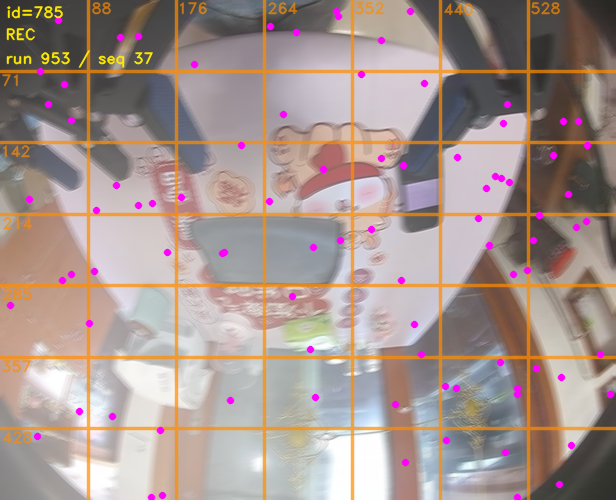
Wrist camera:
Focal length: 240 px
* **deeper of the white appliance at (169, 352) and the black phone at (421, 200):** white appliance
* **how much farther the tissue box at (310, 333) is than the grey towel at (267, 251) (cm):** 12.4
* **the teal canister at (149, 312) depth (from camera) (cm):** 52.9
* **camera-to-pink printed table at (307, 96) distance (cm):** 29.6
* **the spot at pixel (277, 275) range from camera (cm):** 52.3
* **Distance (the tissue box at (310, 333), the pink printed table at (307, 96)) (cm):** 55.0
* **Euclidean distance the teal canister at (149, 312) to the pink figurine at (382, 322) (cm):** 64.6
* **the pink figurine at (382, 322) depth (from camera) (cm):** 58.6
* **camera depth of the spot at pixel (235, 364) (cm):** 55.7
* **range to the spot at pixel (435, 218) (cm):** 41.3
